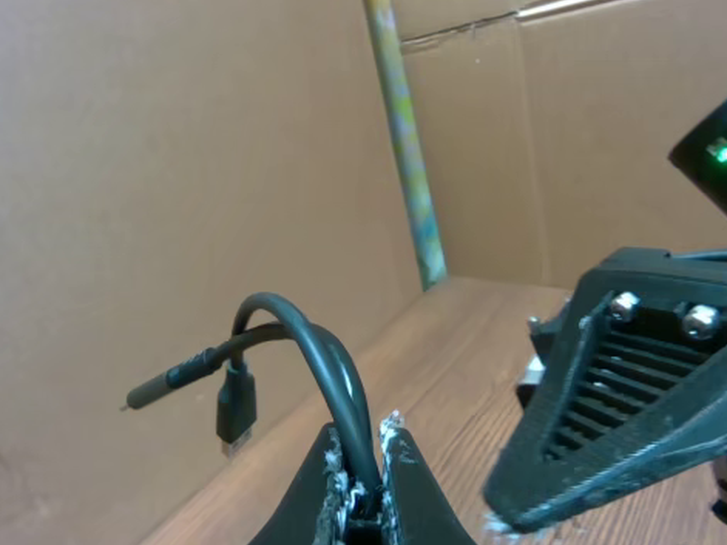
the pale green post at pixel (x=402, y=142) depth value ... 35 in
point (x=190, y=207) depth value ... 24 in
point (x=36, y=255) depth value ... 20 in
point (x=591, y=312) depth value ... 5 in
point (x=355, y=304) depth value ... 33 in
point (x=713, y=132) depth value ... 7 in
